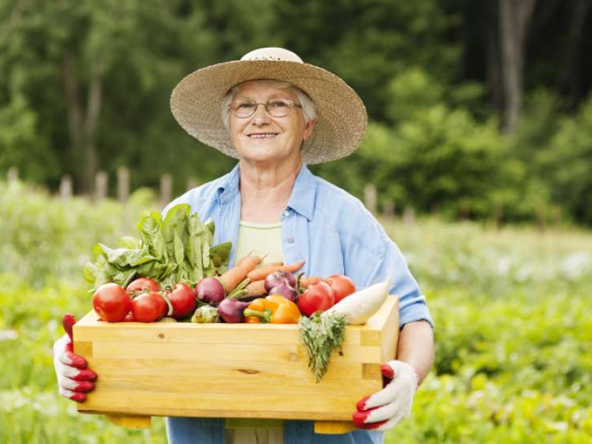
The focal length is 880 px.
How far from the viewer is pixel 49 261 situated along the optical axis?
8706mm

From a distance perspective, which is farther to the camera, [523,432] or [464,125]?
[464,125]

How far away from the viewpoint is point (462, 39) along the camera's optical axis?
32807 millimetres

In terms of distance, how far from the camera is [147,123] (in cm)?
2547

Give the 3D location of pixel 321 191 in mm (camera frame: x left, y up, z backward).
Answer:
(-80, 97, -2811)

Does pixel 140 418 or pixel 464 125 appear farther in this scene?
pixel 464 125

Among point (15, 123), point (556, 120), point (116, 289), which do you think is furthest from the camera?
point (556, 120)

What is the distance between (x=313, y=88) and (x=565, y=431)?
2303mm

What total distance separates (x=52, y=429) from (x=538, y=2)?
31.5 meters

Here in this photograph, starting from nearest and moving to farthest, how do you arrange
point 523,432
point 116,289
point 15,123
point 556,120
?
point 116,289 → point 523,432 → point 15,123 → point 556,120

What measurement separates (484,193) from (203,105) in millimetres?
20877

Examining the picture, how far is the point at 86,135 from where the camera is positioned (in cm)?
2477

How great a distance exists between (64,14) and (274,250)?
71.2 ft

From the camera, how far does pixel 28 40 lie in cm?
2270

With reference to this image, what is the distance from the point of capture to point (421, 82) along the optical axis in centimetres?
2567

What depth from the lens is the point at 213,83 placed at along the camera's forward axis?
2.89m

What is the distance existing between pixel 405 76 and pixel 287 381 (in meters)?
24.9

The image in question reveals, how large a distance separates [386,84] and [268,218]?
83.9 ft

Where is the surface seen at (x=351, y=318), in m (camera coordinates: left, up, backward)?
(-0.14, -0.24, -2.23)

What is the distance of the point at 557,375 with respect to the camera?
560 cm

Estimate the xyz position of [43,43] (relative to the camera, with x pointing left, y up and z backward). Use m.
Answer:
(6.70, 4.74, -23.19)

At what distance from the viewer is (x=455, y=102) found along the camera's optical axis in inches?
1124

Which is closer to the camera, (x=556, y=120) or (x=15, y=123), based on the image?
(x=15, y=123)
